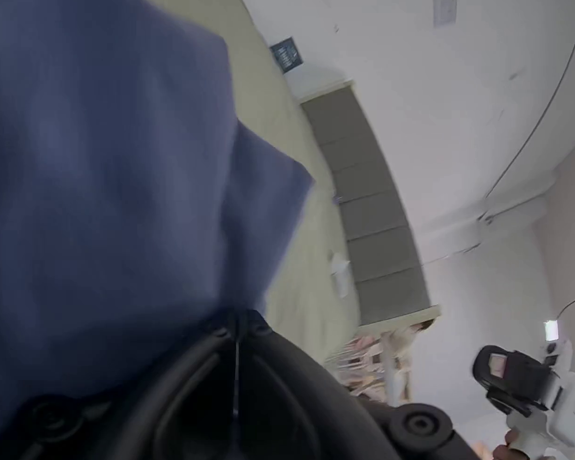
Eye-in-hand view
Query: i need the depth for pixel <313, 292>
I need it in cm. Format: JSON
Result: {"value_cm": 46.0}
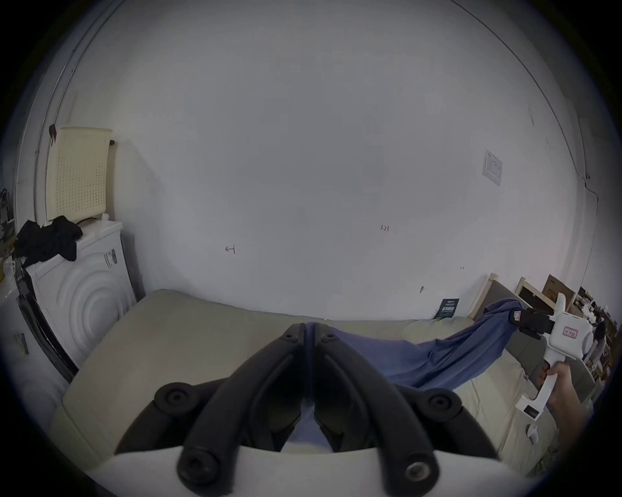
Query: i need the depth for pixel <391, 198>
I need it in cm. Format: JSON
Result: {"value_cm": 69.5}
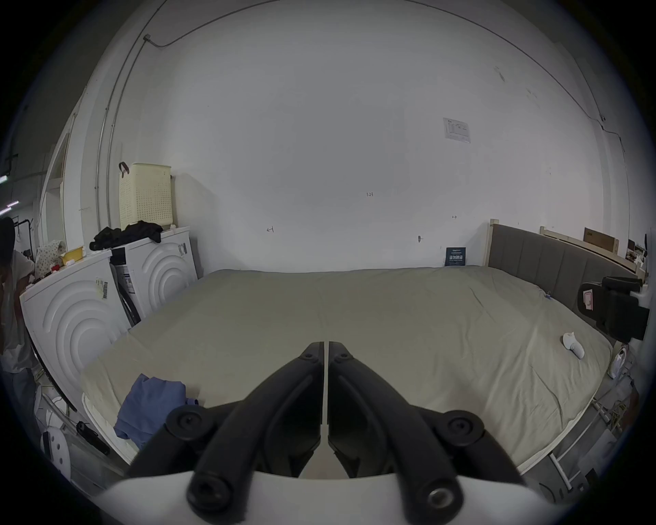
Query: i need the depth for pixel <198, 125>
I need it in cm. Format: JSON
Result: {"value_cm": 100.1}
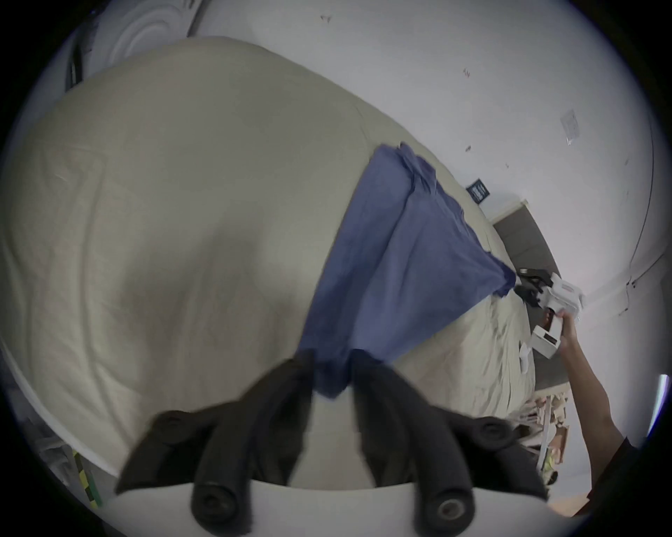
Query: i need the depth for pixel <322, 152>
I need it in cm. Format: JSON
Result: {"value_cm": 26.2}
